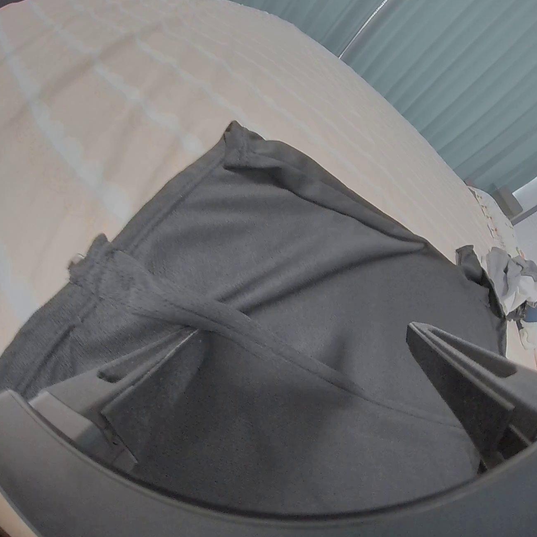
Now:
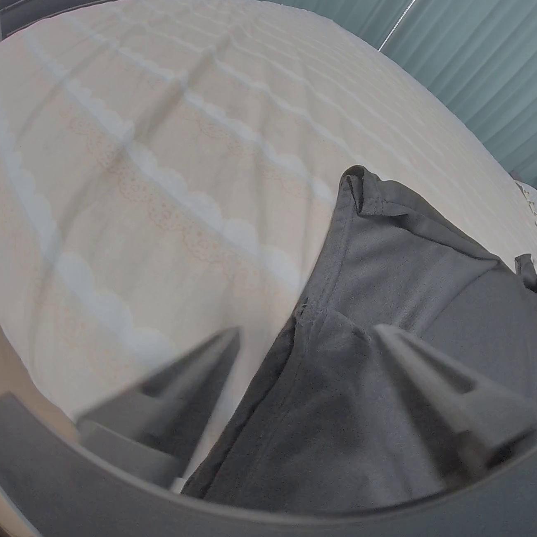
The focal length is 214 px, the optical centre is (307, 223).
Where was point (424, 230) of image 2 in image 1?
[314, 194]
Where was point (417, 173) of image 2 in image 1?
[330, 149]
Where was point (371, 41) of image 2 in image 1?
[332, 48]
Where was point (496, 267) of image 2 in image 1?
[423, 251]
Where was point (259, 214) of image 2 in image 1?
[114, 157]
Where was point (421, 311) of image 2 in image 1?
[284, 273]
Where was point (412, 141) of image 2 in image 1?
[335, 124]
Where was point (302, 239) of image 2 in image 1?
[148, 181]
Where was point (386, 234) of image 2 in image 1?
[258, 190]
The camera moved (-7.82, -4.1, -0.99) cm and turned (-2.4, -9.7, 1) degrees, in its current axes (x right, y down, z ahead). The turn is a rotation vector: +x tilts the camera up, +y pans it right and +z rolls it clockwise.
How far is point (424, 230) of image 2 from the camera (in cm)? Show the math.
Match in image 1: (314, 194)
Lens distortion: too large to triangulate
Depth ≈ 19.4 cm
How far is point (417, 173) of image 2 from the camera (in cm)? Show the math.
Match in image 1: (330, 149)
Lens distortion: too large to triangulate
Depth ≈ 27.3 cm
